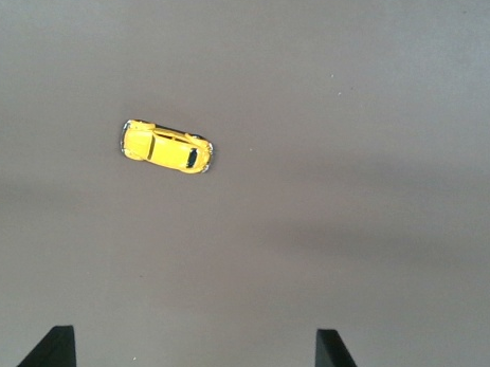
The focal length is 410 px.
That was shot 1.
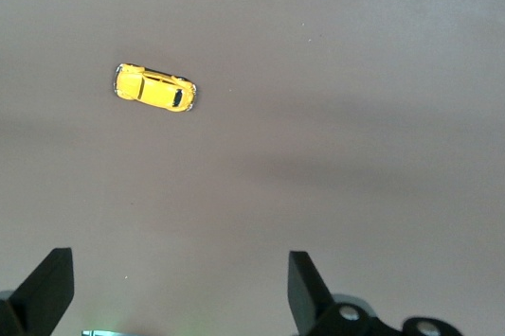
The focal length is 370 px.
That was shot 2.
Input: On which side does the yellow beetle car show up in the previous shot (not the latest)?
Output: Left.
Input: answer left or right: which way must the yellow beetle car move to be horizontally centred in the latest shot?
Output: Right.
